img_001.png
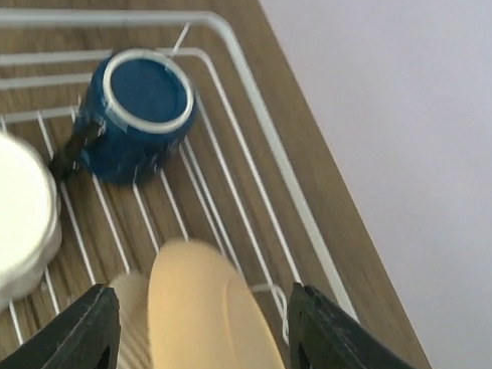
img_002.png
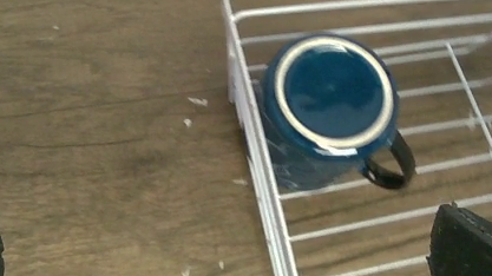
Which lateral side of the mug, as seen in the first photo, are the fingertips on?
right
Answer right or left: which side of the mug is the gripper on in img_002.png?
left
